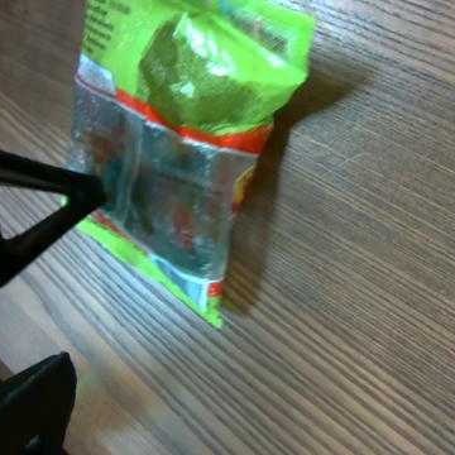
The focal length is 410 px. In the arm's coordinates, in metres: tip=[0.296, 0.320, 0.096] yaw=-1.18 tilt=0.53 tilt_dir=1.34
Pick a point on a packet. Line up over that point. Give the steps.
Packet: pixel (192, 63)
Spot straight below the gripper: (369, 274)
Error right in the image ≈ -0.072 m
Error up in the image ≈ 0.093 m
Image right, in the arm's axes = (cos(yaw), sin(yaw)) = (cos(-1.18), sin(-1.18)) = (0.381, -0.925)
Image up, in the arm's axes = (-sin(yaw), cos(yaw)) = (0.925, 0.381)
Move = error right × image right + error up × image up = -0.072 × (0.381, -0.925) + 0.093 × (0.925, 0.381) = (0.059, 0.102) m
Goal = tip + move = (0.296, 0.320) + (0.059, 0.102) = (0.355, 0.422) m
Distance to move = √(0.059² + 0.102²) = 0.118 m
Already lined up (within 0.02 m)? 0.118 ≥ 0.02, so no
